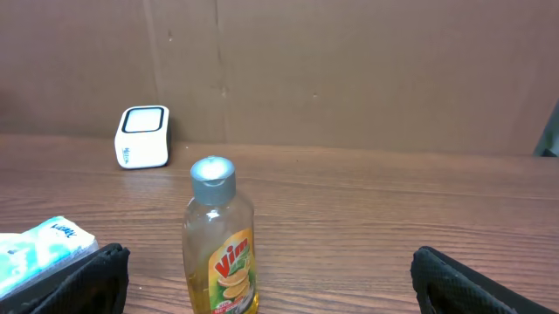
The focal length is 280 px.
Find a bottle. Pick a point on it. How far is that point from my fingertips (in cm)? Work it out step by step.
Where the fingertips would meet: pixel (276, 259), depth: about 9.5 cm
Bottle: pixel (218, 239), depth: about 20.6 cm
Ahead = object depth - fingertip depth = 20.6 - 9.5 = 11.1 cm
Right of the fingertips: about -4.2 cm
Down from the fingertips: about 2.6 cm
Total distance = sqrt(ahead^2 + right^2 + down^2) = sqrt(11.1^2 + (-4.2)^2 + 2.6^2) = 12.1 cm
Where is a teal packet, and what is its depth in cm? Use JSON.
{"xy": [39, 251], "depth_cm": 19.4}
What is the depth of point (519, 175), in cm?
51.5
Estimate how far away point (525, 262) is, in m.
0.33
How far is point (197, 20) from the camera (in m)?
0.54
